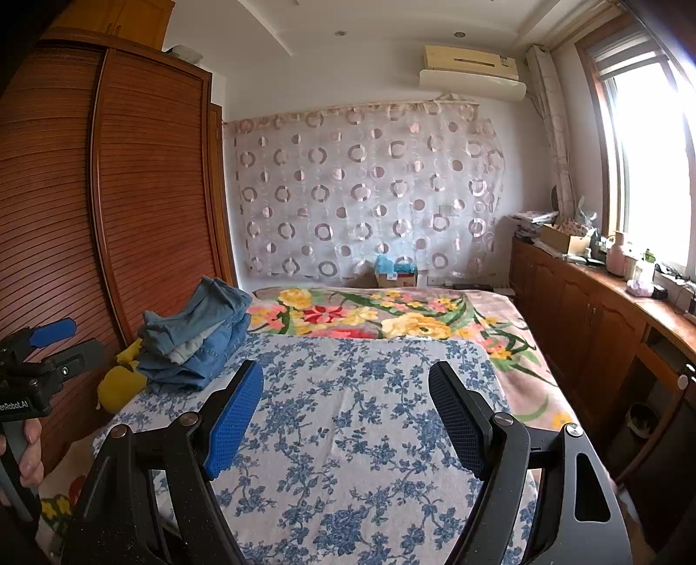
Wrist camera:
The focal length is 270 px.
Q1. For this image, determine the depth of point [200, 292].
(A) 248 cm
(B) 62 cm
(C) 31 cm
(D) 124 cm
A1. B

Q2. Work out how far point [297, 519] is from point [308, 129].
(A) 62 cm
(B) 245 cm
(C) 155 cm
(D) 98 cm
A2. B

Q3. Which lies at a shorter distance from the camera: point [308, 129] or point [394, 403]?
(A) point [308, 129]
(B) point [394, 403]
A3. B

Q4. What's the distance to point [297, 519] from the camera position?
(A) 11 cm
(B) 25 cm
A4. B

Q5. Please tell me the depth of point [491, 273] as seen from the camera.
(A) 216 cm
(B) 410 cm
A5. A

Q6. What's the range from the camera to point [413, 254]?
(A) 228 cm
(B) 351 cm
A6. A

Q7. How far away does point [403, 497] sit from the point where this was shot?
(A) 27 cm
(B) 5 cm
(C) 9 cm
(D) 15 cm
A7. A

